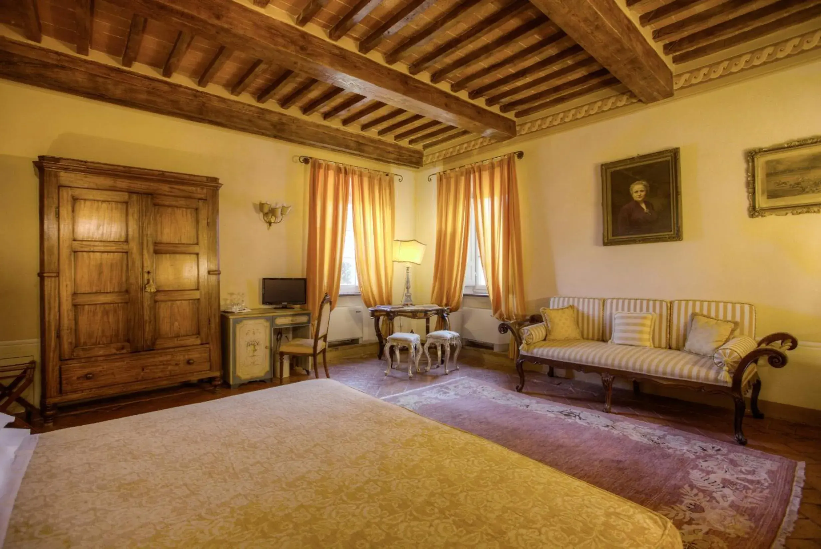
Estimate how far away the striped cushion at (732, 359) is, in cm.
286.1
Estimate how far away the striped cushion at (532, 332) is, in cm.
397.7
